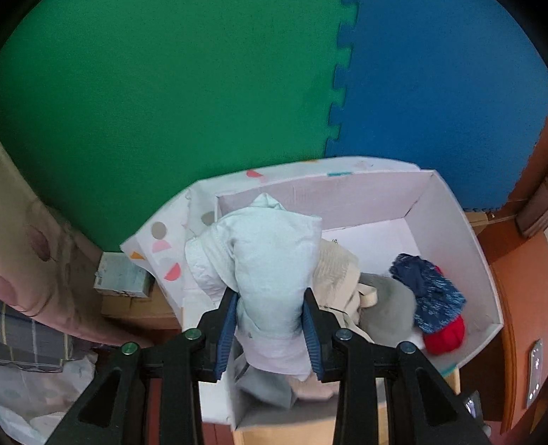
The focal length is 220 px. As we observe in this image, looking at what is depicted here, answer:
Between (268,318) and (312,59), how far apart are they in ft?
1.09

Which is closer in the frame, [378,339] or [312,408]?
[312,408]

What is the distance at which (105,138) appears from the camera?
0.28m

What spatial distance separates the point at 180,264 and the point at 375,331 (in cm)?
33.1

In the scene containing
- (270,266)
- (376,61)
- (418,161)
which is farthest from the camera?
(418,161)

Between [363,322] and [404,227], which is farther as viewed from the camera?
[404,227]

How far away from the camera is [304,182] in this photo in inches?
9.32

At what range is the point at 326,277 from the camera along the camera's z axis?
0.587 ft

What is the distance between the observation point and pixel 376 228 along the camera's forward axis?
31.7 centimetres

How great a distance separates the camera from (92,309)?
39.8 centimetres

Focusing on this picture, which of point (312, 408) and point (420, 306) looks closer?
point (312, 408)

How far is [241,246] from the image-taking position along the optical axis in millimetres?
105

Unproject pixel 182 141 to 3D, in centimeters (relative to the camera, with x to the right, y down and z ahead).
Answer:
(-15.7, -14.3, 33.5)

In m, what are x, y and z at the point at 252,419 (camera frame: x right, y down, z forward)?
(-0.017, 0.169, 0.128)

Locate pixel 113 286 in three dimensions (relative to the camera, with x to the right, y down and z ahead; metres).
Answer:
(-0.448, 0.173, 0.462)

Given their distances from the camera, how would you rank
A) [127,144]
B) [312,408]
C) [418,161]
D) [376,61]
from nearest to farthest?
[312,408] < [376,61] < [127,144] < [418,161]

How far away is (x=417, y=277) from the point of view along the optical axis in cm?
18.7

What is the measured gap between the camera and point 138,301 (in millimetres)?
490

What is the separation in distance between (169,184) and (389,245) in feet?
1.38

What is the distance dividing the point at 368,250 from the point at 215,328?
0.28m

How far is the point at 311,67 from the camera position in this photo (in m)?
0.26

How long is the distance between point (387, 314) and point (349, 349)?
0.470 feet

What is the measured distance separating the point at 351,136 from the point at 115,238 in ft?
2.10
